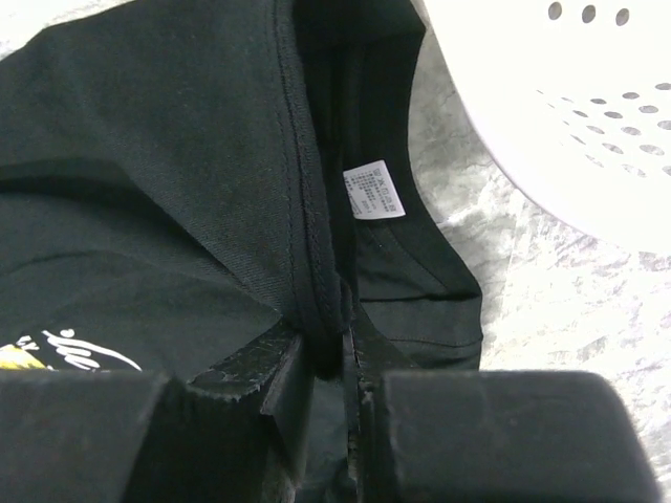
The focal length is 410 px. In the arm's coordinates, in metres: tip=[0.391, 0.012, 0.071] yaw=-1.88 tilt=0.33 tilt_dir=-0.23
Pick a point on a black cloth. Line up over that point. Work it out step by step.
Black cloth: at (182, 135)
Spot straight below the gripper: (329, 300)
Offset right in the image ≈ -0.060 m
Offset up in the image ≈ 0.047 m
Image right, in the arm's axes = (cos(yaw), sin(yaw)) = (cos(-1.88), sin(-1.88)) = (-0.304, -0.953)
Image up, in the arm's axes = (-sin(yaw), cos(yaw)) = (0.953, -0.304)
Move = offset right · image right + offset up · image up = -0.060 · (-0.304, -0.953) + 0.047 · (0.953, -0.304) = (0.063, 0.043) m
New position = tip + move = (0.391, 0.012) + (0.063, 0.043) = (0.454, 0.055) m
Distance to move = √(0.063² + 0.043²) = 0.076 m
Lined up before the move (within 0.02 m)? 0.076 ≥ 0.02, so no
